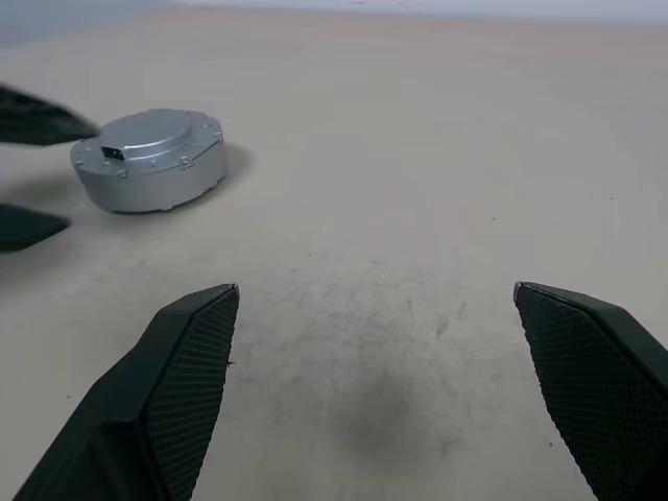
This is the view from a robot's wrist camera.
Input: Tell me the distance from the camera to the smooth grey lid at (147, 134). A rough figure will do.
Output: 24 cm.
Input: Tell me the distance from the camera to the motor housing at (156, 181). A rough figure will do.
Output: 23 cm.
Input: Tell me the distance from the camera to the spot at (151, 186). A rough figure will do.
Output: 23 cm.
